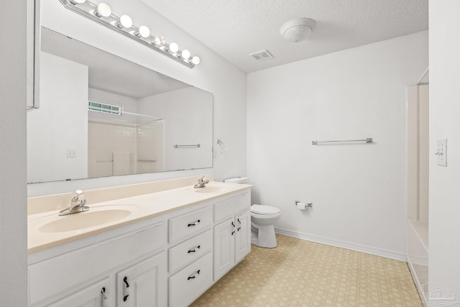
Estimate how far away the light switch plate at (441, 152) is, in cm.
85.8
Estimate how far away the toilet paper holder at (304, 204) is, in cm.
267.6
